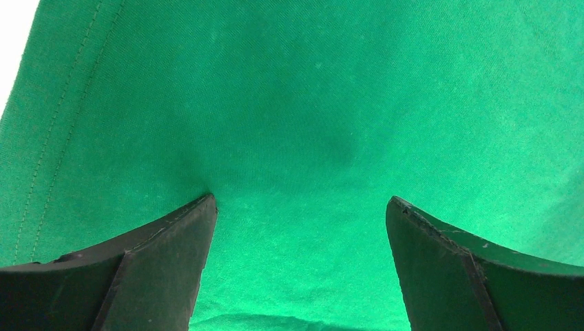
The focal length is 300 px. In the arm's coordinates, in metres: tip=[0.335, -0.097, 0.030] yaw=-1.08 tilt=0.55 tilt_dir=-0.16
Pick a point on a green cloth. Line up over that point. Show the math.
Green cloth: pixel (303, 107)
Going straight down, the gripper lands at: (287, 189)
Offset right in the image: about 0.008 m
Offset up in the image: about 0.045 m
Image right, in the arm's axes = (cos(yaw), sin(yaw)) = (cos(-1.08), sin(-1.08)) = (0.471, -0.882)
Image up, in the arm's axes = (-sin(yaw), cos(yaw)) = (0.882, 0.471)
Move = offset right * image right + offset up * image up = 0.008 * (0.471, -0.882) + 0.045 * (0.882, 0.471) = (0.043, 0.014) m
Goal = tip + move = (0.335, -0.097) + (0.043, 0.014) = (0.378, -0.083) m
Distance to move = sqrt(0.043^2 + 0.014^2) = 0.045 m
Lined up already (within 0.02 m)? 0.045 >= 0.02, so no
